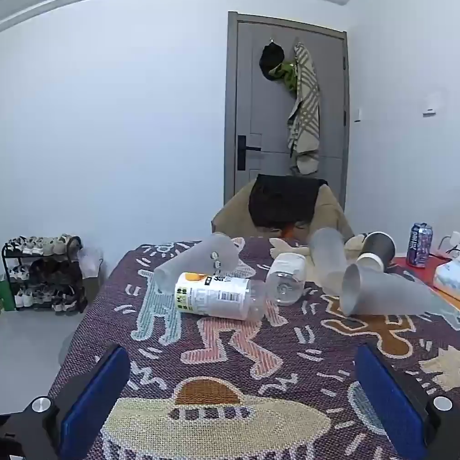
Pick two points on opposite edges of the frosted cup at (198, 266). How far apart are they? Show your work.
Real size ~ 17.0 cm
Opposite edges: (159, 290), (235, 245)
Size in pixels = sqrt((235 - 159)**2 + (290 - 245)**2) = 88 px
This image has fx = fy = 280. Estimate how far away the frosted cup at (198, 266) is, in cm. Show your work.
Distance = focal length * real size / size in pixels = 280 * 17.0 / 88 = 54.1 cm
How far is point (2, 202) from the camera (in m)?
1.551
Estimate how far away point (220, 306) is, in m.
0.398
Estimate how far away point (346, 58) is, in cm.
157.1
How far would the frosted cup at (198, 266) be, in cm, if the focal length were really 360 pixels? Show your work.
Distance = focal length * real size / size in pixels = 360 * 17.0 / 88 = 69.5 cm
